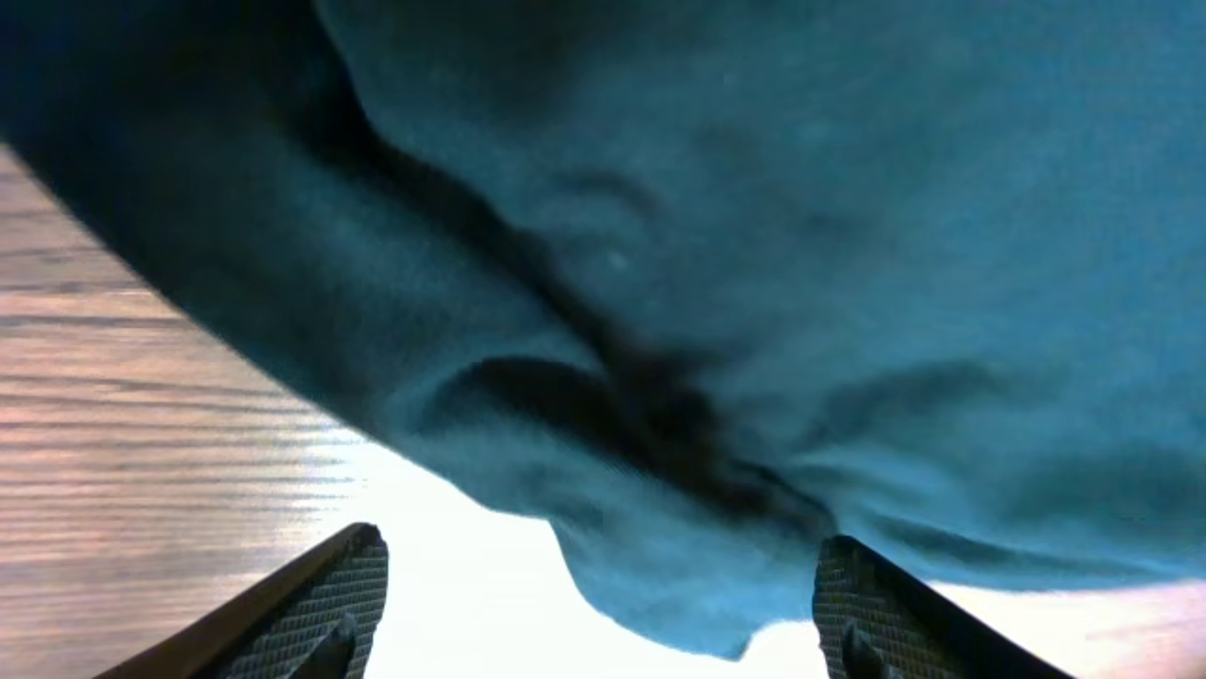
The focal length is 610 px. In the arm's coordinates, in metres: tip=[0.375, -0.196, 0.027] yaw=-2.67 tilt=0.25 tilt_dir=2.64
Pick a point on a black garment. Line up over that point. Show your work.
Black garment: pixel (730, 264)
Going straight down, the gripper lands at: (585, 469)
Offset right in the image ≈ 0.028 m
Offset up in the image ≈ 0.030 m
Image right, in the arm's axes = (cos(yaw), sin(yaw)) = (cos(-2.67), sin(-2.67)) = (-0.891, -0.454)
Image up, in the arm's axes = (-sin(yaw), cos(yaw)) = (0.454, -0.891)
Move = offset right · image right + offset up · image up = 0.028 · (-0.891, -0.454) + 0.030 · (0.454, -0.891) = (-0.011, -0.039) m
Goal = tip + move = (0.375, -0.196) + (-0.011, -0.039) = (0.364, -0.235) m
Length of the move = √((-0.011)² + (-0.039)²) = 0.041 m
Lined up before the move (within 0.02 m)? 0.041 ≥ 0.02, so no
